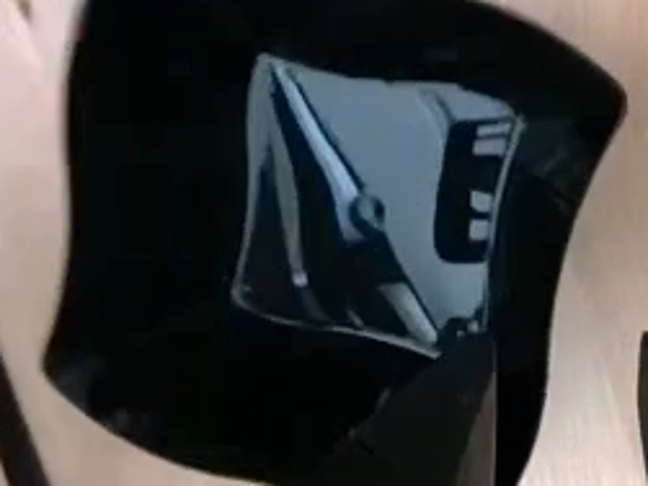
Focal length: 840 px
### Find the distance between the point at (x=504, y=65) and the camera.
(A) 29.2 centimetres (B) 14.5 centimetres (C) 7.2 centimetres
B

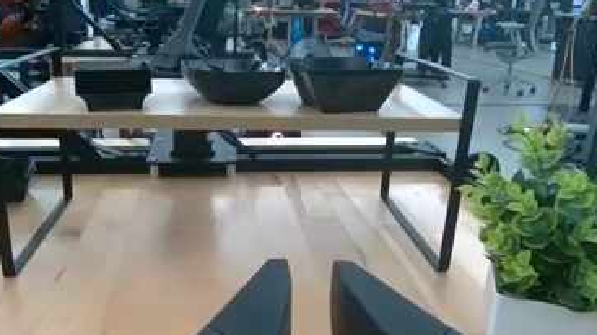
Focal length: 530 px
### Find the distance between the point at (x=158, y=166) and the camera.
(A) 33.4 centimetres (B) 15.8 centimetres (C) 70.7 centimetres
C

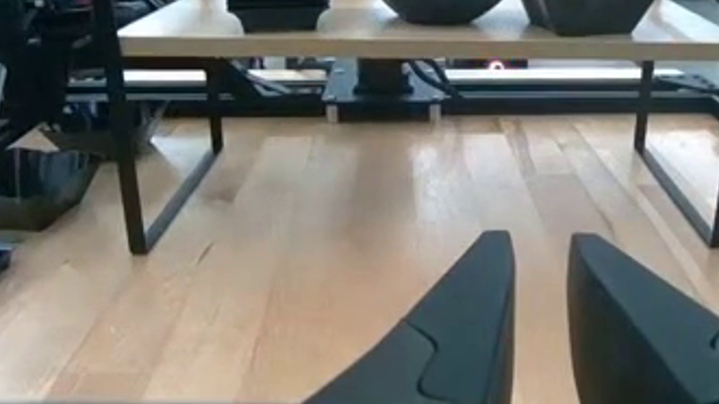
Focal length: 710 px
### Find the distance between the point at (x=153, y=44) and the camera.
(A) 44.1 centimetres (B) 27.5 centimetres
A

